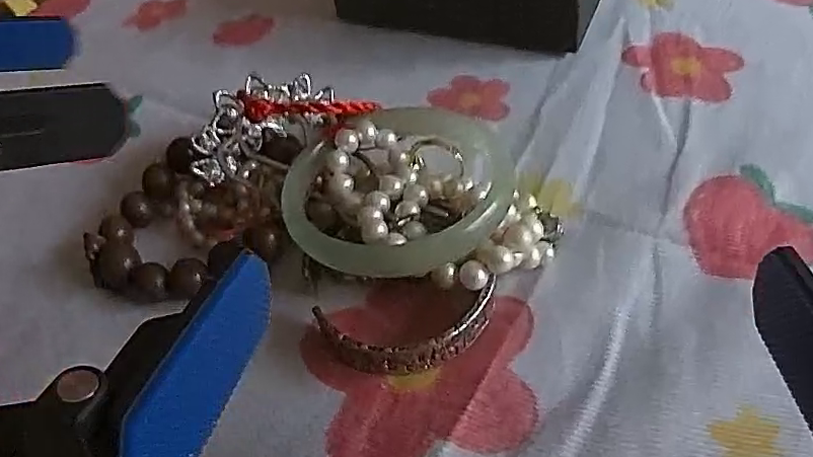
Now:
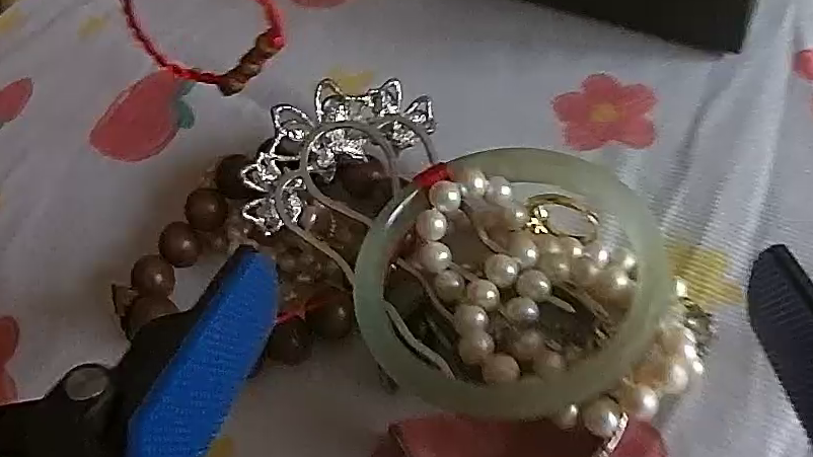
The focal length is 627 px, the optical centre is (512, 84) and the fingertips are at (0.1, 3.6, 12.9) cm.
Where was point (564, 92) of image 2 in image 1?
[436, 88]
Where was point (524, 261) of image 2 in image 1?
[408, 180]
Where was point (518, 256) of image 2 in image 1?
[403, 178]
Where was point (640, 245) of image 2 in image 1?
[494, 170]
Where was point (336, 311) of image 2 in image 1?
[268, 236]
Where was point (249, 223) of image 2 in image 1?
[197, 178]
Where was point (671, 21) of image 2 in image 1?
[519, 33]
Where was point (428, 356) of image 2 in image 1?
[339, 243]
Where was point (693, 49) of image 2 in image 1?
[540, 53]
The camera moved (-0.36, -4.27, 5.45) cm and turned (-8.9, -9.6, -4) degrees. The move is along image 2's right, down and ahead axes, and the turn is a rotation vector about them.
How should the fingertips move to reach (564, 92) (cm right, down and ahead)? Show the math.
Match in image 1: (436, 88)
Lens distortion: small
Without the rotation = (436, 88) rotated by (8.9, 9.6, 4) degrees = (545, -12)
Parallax in y = -12 - 92 = -104 px
Pixels from centre = -12 - 84 = -96 px
Depth = (focal length * move down - pixels from centre * move ahead) / parallax = (627 * (-4.27) - (-96) * 5.45) / (-104) = (-2677.29 - (-523.2)) / (-104) = -2154.09 / (-104) = 20.7 cm
Right of the camera = (x - centre x) * depth / focal length = (564 - 512) * 20.7 / 627 = 1.7 cm
Down from the camera = (y - centre y) * depth / focal length = (92 - 84) * 20.7 / 627 = 0.3 cm
Offset = (right, down, depth) - fingertips = (1.7, 0.3, 20.7) - (0.1, 3.6, 12.9) = (1.6, -3.3, 7.8) cm
Between the fingers? no
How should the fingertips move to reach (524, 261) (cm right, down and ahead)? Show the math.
Match in image 1: (408, 180)
Lens distortion: small
Without the rotation = (408, 180) rotated by (8.9, 9.6, 4) degrees = (512, 77)
Parallax in y = 77 - 261 = -184 px
Pixels from centre = 77 - 84 = -7 px
Depth = (focal length * move down - pixels from centre * move ahead) / parallax = (627 * (-4.27) - (-7) * 5.45) / (-184) = (-2677.29 - (-38.15)) / (-184) = -2639.14 / (-184) = 14.3 cm
Right of the camera ≈ 0.3 cm
Down from the camera ≈ 4.2 cm
Offset = (right, down, depth) - fingertips = (0.3, 4.2, 14.3) - (0.1, 3.6, 12.9) = (0.2, 0.6, 1.4) cm
Between the fingers? maybe
